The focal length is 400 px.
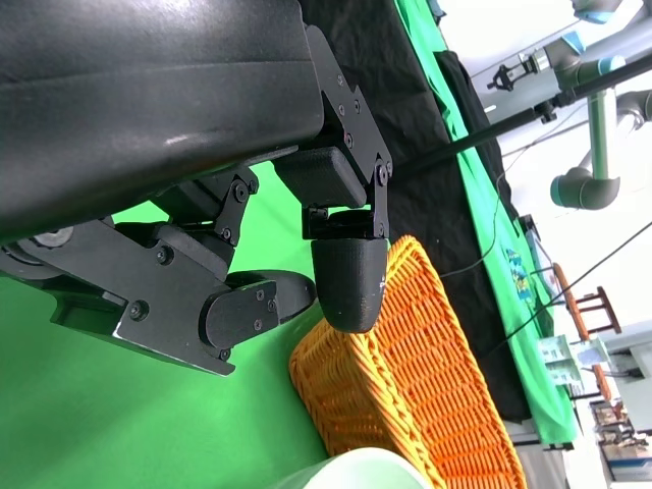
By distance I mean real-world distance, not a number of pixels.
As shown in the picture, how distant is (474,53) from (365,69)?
0.998 metres

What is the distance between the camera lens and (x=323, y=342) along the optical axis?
269 mm

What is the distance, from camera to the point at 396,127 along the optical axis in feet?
2.676

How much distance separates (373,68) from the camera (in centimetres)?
79.6

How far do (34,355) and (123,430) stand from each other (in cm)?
5.3

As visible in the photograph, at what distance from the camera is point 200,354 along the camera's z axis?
9.2 cm

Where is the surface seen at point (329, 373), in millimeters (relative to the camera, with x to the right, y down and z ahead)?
(-2, 85, 265)

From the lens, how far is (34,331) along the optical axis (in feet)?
0.559

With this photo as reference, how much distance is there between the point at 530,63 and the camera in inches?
46.69

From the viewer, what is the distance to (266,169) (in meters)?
0.358

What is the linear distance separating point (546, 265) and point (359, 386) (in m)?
1.487

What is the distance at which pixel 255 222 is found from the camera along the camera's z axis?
321 mm

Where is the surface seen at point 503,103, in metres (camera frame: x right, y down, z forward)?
(0.607, -0.502, 1.410)

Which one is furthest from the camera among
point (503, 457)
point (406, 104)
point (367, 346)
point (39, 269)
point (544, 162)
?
point (544, 162)

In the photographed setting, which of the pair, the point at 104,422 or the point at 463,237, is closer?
the point at 104,422

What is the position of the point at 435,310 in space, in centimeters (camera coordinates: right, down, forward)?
(10.6, 6.7, 41.3)

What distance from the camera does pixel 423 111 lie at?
79.2 cm

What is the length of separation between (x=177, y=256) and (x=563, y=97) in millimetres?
775

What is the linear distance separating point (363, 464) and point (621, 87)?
5.421ft

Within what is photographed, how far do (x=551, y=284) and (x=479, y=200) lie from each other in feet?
1.660

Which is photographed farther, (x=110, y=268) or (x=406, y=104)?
(x=406, y=104)

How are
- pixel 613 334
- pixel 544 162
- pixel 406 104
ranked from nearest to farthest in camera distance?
1. pixel 406 104
2. pixel 613 334
3. pixel 544 162
